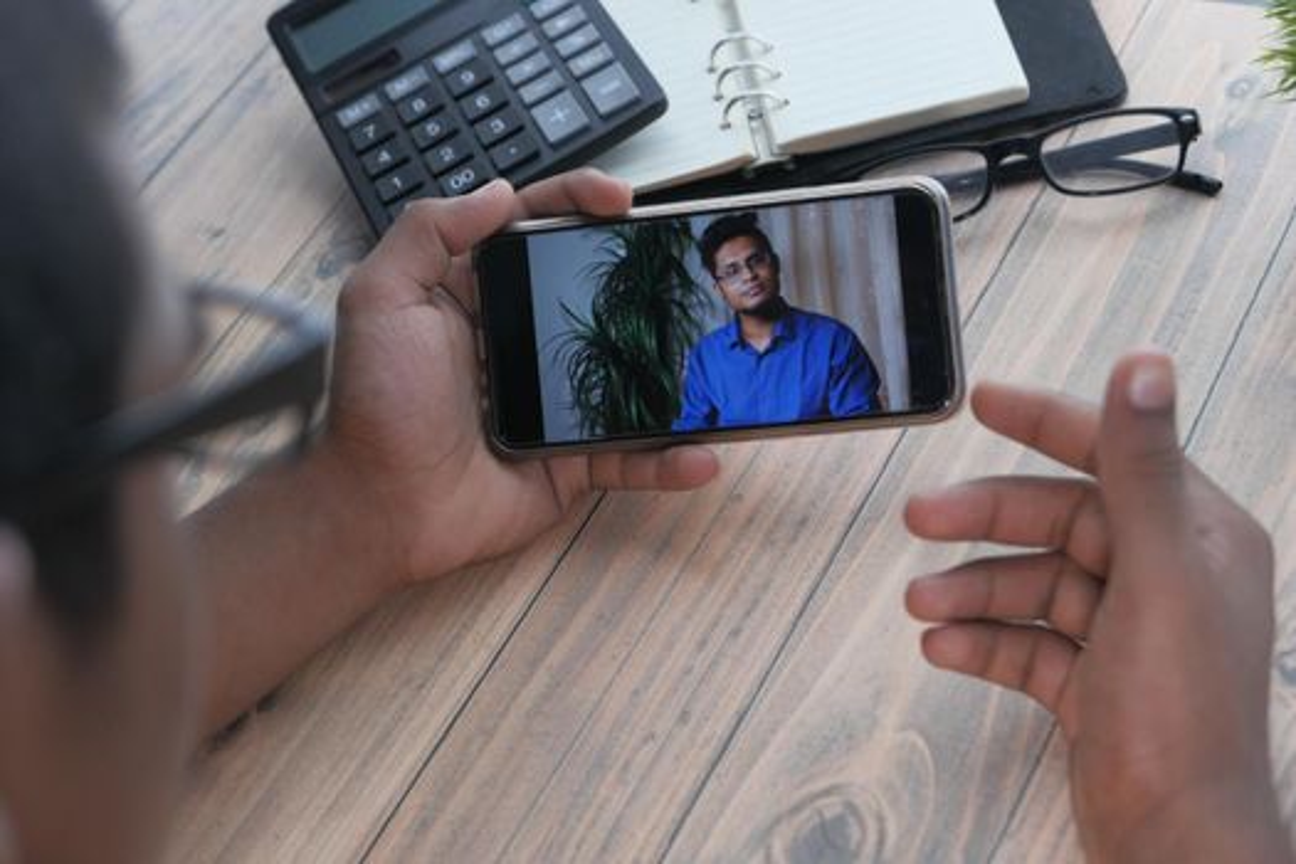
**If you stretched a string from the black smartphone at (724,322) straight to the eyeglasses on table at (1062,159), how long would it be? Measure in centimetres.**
15.1cm.

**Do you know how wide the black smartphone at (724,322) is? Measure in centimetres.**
7.8cm.

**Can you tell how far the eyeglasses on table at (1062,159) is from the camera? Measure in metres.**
0.852m.

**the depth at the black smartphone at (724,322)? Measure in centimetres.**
79.0cm.

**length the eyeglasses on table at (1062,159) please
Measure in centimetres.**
12.5cm.

